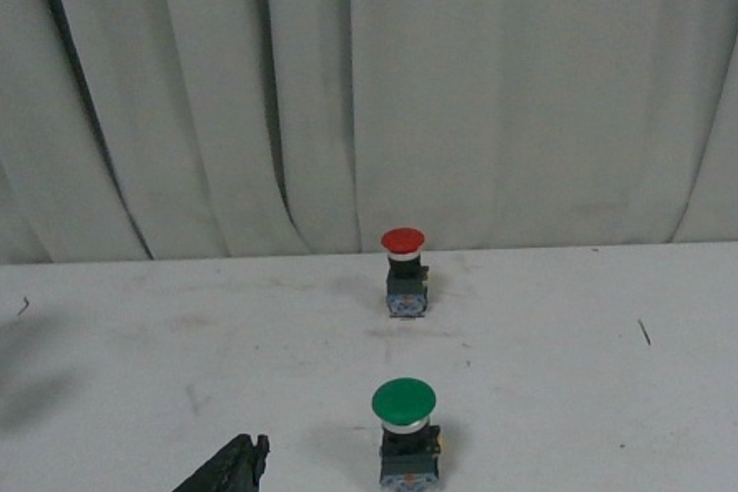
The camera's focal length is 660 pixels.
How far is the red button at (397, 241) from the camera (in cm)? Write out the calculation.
Real size ≈ 3.6 cm
Opposite edges: (381, 241), (423, 241)
Size in pixels = 423 - 381 = 42 px
Depth = focal length * real size / size in pixels = 660 * 3.6 / 42 = 56.6 cm
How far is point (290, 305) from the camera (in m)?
0.623
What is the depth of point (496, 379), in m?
0.523
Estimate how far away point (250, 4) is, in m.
0.545
